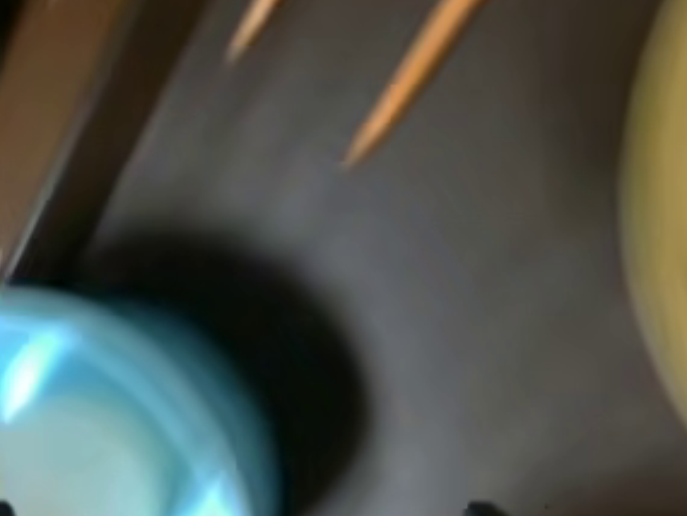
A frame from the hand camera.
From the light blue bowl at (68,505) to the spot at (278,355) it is 6.7 cm.
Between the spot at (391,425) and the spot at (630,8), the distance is 11.2 cm.
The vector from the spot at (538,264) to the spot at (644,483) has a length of 5.7 cm.
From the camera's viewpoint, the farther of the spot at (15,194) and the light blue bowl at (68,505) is the spot at (15,194).
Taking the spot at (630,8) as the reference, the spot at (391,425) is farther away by 2.8 cm.
